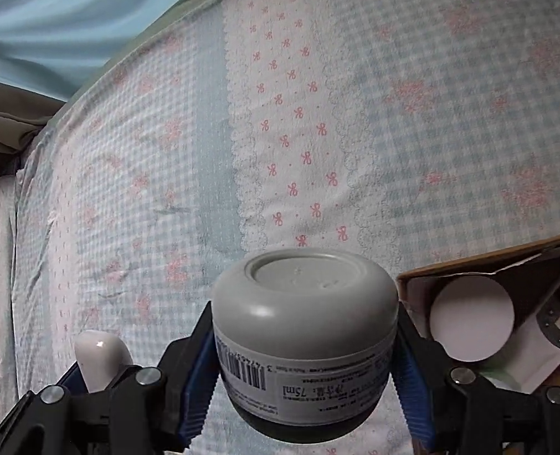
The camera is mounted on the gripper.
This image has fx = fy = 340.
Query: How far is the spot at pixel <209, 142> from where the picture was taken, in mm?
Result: The distance between the lens and the spot at pixel <209, 142> is 465 mm.
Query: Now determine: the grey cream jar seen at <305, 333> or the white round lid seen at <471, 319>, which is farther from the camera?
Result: For the grey cream jar seen at <305, 333> versus the white round lid seen at <471, 319>, the deeper object is the white round lid.
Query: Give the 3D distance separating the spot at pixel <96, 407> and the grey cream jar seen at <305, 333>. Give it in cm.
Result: The spot at pixel <96, 407> and the grey cream jar seen at <305, 333> sit about 5.8 cm from each other.
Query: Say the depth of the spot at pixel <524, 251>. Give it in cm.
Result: In this image, the depth of the spot at pixel <524, 251> is roughly 18.1 cm.
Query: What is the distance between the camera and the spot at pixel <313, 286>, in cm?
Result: The camera sees the spot at pixel <313, 286> at a depth of 8.6 cm.
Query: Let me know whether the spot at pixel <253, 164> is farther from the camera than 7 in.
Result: yep
